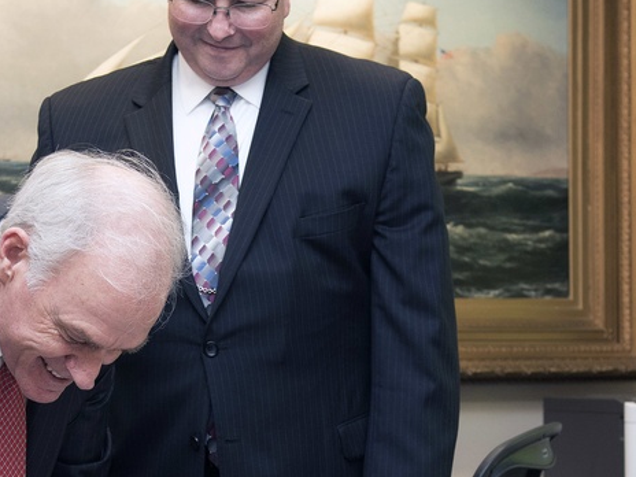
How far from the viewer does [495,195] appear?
3.89 meters

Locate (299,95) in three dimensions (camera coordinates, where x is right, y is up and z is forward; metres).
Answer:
(-0.03, 0.24, 2.29)

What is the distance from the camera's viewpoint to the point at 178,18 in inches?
85.9

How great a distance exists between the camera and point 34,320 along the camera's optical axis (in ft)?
5.02

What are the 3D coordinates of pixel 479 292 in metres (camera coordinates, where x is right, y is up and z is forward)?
(0.45, -0.15, 3.83)

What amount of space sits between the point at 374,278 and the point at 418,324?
0.11 m

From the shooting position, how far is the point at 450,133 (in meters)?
3.84

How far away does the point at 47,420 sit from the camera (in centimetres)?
173

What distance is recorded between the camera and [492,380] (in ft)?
12.4

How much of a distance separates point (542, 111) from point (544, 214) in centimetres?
30

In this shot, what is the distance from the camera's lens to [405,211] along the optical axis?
223 cm

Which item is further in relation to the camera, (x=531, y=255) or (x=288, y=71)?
(x=531, y=255)

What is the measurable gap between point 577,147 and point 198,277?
2.07 metres

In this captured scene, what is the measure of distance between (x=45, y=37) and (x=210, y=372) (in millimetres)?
1600

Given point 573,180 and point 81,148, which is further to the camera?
point 573,180

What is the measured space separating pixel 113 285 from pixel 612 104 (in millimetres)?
2767

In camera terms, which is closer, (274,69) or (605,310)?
(274,69)

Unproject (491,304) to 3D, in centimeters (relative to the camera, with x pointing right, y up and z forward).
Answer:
(49, -19, 383)

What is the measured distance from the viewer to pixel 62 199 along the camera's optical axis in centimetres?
153

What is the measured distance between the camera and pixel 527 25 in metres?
3.94

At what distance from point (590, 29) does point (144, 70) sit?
78.3 inches
